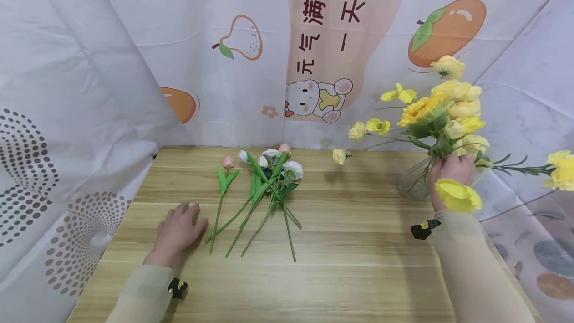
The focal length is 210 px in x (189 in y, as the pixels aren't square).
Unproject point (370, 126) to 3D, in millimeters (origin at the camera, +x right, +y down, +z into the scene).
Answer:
(182, -85, 463)

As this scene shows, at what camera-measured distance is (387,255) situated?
546 millimetres

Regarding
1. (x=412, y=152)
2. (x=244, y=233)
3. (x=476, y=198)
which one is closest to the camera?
(x=476, y=198)

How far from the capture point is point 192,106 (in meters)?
0.592

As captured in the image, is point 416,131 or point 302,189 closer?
point 416,131

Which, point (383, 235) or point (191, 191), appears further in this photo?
point (191, 191)

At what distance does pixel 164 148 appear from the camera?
2.483 ft

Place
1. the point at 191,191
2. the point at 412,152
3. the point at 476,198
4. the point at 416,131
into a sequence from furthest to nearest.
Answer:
1. the point at 412,152
2. the point at 191,191
3. the point at 416,131
4. the point at 476,198

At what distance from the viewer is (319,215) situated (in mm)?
611

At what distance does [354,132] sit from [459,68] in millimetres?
256

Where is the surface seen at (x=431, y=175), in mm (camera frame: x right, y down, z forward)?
(324, 35, 480)

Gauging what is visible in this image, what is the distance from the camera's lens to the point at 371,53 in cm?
48.8

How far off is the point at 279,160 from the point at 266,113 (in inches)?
6.36

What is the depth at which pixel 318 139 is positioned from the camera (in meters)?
0.746

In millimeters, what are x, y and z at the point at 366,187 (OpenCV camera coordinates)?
(256, 93, 686)

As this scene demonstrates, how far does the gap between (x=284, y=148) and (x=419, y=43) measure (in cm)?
45.1

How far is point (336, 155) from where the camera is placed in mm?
581

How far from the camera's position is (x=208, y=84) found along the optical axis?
56.9cm

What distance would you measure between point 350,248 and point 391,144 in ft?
1.507

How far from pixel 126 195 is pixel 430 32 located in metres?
0.891

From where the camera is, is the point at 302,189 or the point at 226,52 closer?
the point at 226,52

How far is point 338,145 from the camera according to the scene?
761 mm

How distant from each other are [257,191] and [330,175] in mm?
254
